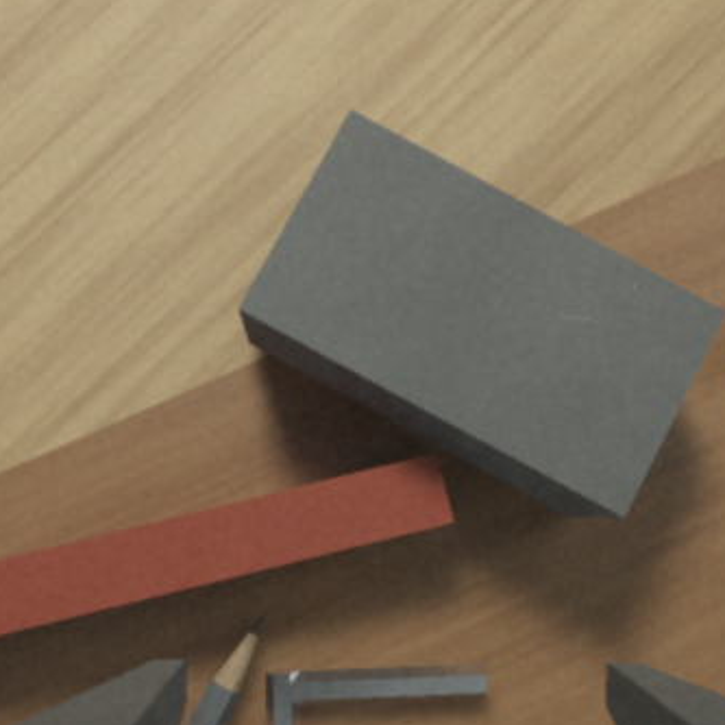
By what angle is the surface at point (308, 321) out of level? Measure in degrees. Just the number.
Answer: 0
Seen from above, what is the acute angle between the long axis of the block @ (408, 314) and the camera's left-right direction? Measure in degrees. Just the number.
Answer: 28
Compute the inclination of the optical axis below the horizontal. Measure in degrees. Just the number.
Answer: 79
